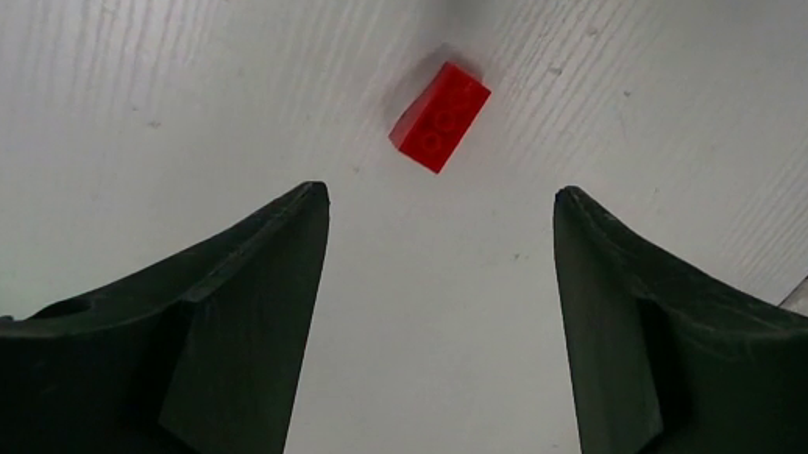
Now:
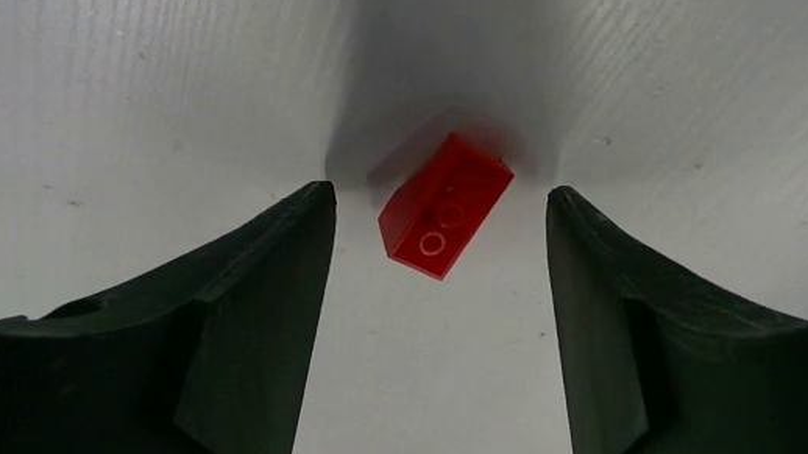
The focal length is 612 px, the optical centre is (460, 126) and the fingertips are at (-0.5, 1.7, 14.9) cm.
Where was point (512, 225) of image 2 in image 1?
[491, 134]
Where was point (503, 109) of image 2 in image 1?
[484, 45]
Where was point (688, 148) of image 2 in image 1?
[619, 79]
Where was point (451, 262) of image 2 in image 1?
[445, 158]
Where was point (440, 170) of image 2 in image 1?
[436, 89]
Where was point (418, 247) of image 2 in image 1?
[420, 144]
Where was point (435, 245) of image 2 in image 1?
[433, 144]
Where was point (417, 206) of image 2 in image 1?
[419, 113]
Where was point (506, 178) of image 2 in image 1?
[485, 94]
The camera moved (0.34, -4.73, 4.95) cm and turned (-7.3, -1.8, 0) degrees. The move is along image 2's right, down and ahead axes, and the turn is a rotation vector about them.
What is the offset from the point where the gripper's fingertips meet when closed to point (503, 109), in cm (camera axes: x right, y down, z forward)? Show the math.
Match in image 1: (484, 45)
Lens distortion: small
With the camera's turn undone = (484, 45) rotated by (7.3, 1.8, 0) degrees = (504, -36)
Shift in y = -36 − 109 = -145 px
Pixels from centre = -36 − 126 = -162 px
Depth = (focal length × move down − pixels from centre × move ahead) / shift = (612 × (-4.73) − (-162) × 4.95) / (-145) = (-2894.76 − (-801.9)) / (-145) = -2092.86 / (-145) = 14.4 cm
Right of the camera = (x − centre x) × depth / focal length = (503 − 460) × 14.4 / 612 = 1.0 cm
Down from the camera = (y − centre y) × depth / focal length = (109 − 126) × 14.4 / 612 = -0.4 cm
From the fingertips = (right, down, depth) − fingertips = (1.0, -0.4, 14.4) − (-0.5, 1.7, 14.9) = (1.5, -2.1, -0.5) cm
If I closed now, would that point be between the fingertips? maybe
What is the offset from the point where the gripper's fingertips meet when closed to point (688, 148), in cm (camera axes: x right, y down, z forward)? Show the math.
Match in image 1: (619, 79)
Lens distortion: small
With the camera's turn undone = (619, 79) rotated by (7.3, 1.8, 0) degrees = (643, -1)
Shift in y = -1 − 148 = -149 px
Pixels from centre = -1 − 126 = -127 px
Depth = (focal length × move down − pixels from centre × move ahead) / shift = (612 × (-4.73) − (-127) × 4.95) / (-149) = (-2894.76 − (-628.65)) / (-149) = -2266.11 / (-149) = 15.2 cm
Right of the camera = (x − centre x) × depth / focal length = (688 − 460) × 15.2 / 612 = 5.7 cm
Down from the camera = (y − centre y) × depth / focal length = (148 − 126) × 15.2 / 612 = 0.5 cm
From the fingertips = (right, down, depth) − fingertips = (5.7, 0.5, 15.2) − (-0.5, 1.7, 14.9) = (6.2, -1.2, 0.3) cm
If I closed now, would that point be between the fingertips? no
